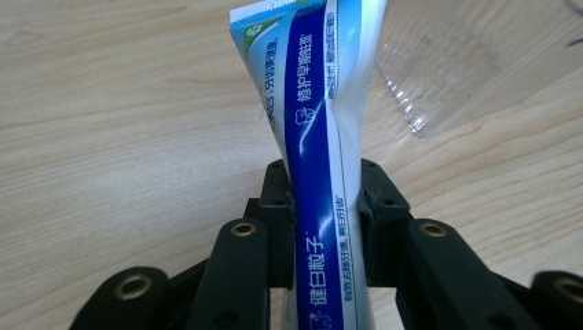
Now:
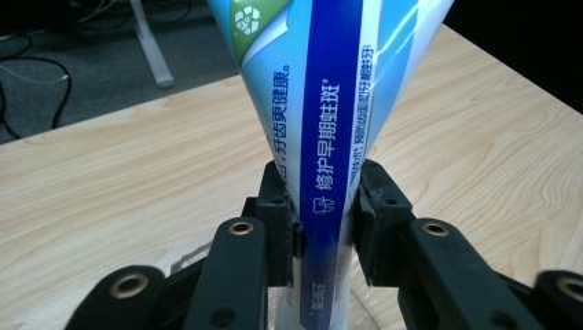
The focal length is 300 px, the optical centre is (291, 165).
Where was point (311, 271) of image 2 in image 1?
moved
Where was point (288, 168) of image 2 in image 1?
moved
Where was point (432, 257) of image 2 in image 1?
on the gripper
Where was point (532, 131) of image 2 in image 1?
out of view
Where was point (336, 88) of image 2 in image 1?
moved
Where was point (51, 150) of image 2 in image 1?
out of view
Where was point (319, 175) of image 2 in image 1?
moved
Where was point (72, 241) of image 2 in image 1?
out of view
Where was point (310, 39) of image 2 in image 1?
moved
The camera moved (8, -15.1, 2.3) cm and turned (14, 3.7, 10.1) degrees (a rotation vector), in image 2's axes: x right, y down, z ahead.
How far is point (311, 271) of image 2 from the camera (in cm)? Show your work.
Same point in image 1: it moved, so can't triangulate
Depth: about 9.1 cm
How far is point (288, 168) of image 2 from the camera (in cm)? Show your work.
Same point in image 1: it moved, so can't triangulate
Depth: about 8.1 cm
